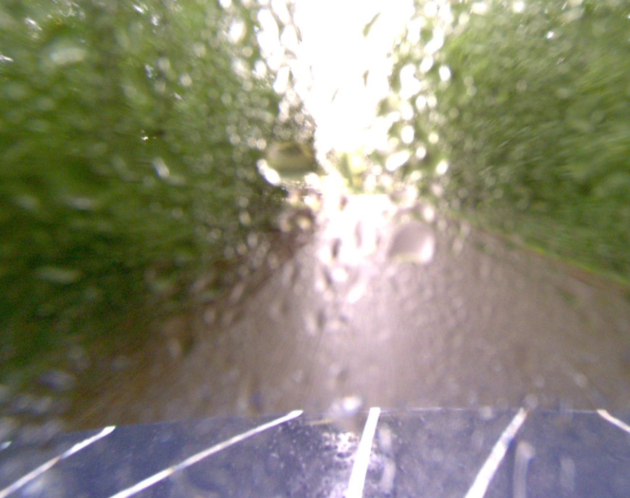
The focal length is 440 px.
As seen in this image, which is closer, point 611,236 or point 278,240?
point 611,236

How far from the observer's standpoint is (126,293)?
19.1 feet

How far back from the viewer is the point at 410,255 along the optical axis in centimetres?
908

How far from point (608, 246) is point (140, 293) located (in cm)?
725

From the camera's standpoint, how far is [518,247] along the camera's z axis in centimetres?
1031

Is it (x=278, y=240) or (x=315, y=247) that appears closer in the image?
(x=315, y=247)

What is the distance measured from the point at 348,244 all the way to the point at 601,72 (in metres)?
6.86

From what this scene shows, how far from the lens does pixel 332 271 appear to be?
8299mm

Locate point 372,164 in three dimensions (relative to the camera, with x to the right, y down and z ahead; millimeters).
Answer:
(8892, -12811, 66251)

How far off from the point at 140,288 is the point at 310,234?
798 centimetres

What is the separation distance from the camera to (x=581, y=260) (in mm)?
8369

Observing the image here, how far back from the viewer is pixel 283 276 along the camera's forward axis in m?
8.29

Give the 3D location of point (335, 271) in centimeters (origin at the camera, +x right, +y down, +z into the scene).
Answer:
(42, 40, 834)

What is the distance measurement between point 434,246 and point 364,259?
233 centimetres

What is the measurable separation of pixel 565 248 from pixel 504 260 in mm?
1578

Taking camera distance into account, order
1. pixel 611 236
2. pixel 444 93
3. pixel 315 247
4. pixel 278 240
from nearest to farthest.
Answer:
pixel 611 236, pixel 315 247, pixel 278 240, pixel 444 93

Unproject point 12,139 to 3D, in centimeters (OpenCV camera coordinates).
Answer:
(-927, -348, 1487)

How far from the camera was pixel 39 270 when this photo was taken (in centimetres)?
651

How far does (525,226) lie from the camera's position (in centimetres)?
1217

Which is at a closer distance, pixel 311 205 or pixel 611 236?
pixel 611 236

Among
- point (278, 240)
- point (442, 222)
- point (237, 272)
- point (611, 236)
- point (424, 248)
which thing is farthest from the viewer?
point (442, 222)

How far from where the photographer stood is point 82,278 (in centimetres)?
637

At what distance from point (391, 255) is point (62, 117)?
11258 millimetres
